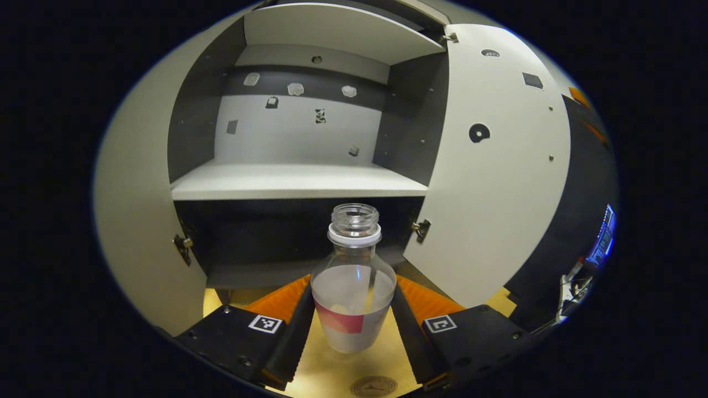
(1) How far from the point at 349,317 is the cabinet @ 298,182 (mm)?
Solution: 213 millimeters
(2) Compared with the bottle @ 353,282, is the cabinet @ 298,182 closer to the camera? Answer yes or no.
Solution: No
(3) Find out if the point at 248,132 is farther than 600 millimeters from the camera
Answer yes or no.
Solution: No
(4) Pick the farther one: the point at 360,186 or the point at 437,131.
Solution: The point at 437,131
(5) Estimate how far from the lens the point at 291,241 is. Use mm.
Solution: 367 millimeters
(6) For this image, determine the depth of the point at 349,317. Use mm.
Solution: 91 millimeters
